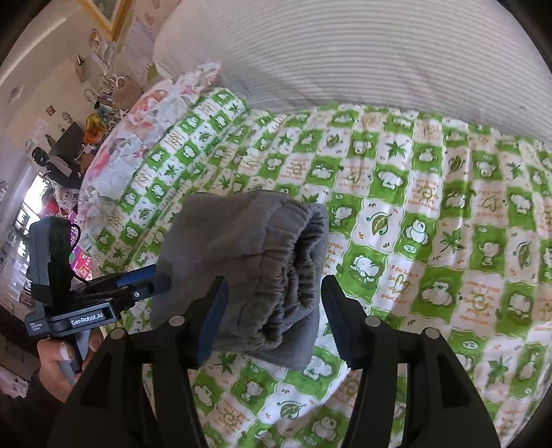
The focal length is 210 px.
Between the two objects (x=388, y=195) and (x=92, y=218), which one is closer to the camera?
(x=388, y=195)

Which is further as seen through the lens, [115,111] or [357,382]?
[115,111]

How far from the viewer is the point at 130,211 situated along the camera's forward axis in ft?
1.082

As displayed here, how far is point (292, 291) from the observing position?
5.54 inches

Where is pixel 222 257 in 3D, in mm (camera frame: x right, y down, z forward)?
(-41, 24, 164)

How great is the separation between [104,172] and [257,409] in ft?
1.358

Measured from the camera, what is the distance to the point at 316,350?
5.92 inches

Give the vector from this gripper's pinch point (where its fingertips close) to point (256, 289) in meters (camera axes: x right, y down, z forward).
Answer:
(-0.013, 0.006, 0.013)

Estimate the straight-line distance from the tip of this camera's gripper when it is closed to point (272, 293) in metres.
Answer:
0.010

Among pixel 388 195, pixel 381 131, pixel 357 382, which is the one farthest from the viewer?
pixel 381 131

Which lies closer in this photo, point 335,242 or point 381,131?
point 335,242

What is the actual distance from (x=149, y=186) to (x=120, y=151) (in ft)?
0.300

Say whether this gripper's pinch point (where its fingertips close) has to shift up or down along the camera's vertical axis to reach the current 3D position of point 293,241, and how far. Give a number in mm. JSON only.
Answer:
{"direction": "up", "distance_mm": 28}

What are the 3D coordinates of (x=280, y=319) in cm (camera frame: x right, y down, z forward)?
(0.4, 6.2, 13.4)

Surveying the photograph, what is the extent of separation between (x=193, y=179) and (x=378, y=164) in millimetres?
321

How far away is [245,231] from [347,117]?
0.218 metres

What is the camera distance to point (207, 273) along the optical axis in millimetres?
167

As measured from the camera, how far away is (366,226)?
18.2 cm

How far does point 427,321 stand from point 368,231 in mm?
97

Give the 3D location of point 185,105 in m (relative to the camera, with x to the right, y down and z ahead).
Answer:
(-0.164, -0.227, 0.322)

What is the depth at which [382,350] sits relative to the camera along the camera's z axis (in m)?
0.057

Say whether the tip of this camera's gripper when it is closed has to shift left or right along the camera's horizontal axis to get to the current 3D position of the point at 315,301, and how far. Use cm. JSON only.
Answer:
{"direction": "right", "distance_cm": 2.8}

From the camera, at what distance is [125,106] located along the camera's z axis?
43.06 inches

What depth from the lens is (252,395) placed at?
147 millimetres

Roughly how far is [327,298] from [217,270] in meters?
0.096

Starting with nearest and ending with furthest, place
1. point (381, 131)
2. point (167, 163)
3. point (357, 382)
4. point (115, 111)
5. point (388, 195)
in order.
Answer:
point (357, 382)
point (388, 195)
point (381, 131)
point (167, 163)
point (115, 111)

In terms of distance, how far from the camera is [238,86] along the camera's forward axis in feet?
1.381
